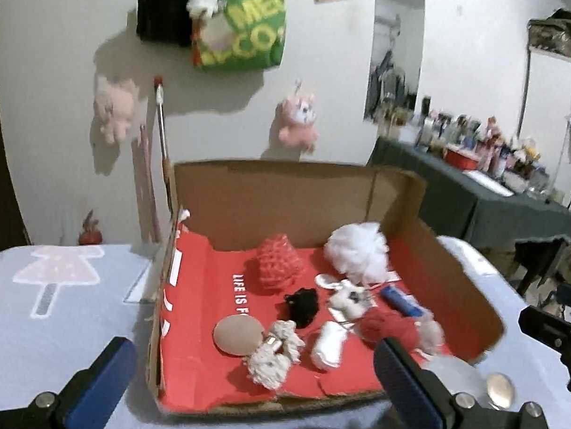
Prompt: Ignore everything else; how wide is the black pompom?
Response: Probably around 0.034m.

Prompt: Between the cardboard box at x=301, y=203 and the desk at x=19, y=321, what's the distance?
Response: About 0.420m apart.

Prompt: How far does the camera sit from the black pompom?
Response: It's 0.298m away.

